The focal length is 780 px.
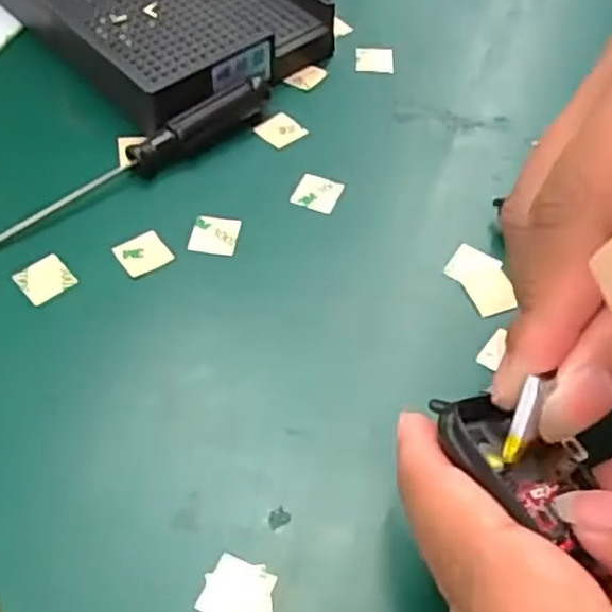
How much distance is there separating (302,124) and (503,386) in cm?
15.9

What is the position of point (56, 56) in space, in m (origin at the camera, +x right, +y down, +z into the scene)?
(-0.101, -0.101, 0.318)

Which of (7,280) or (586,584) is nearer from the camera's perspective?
(586,584)

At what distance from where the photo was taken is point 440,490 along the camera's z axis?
6.08 inches

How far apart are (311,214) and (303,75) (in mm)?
75

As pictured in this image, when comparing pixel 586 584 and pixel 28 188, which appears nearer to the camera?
pixel 586 584

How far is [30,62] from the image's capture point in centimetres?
31.7

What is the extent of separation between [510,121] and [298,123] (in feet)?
0.273

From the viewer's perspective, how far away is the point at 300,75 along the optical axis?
1.034 ft

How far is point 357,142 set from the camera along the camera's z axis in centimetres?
29.3

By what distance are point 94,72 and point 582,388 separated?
0.229m

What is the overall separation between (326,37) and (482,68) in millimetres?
66

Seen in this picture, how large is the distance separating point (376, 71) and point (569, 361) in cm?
19.1

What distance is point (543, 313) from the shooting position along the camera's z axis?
0.538 ft

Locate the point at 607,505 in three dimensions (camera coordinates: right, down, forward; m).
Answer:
(0.062, 0.041, 0.159)

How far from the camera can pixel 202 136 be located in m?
0.281

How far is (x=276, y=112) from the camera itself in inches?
11.80

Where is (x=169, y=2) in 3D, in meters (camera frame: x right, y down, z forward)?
(-0.056, -0.124, 0.320)

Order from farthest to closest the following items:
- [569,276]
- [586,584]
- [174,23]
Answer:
1. [174,23]
2. [569,276]
3. [586,584]

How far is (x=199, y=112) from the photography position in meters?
0.280

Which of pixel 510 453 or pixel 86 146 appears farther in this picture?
pixel 86 146

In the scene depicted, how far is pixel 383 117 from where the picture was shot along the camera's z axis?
0.301m

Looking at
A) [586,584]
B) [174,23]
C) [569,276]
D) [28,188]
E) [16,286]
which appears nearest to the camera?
[586,584]
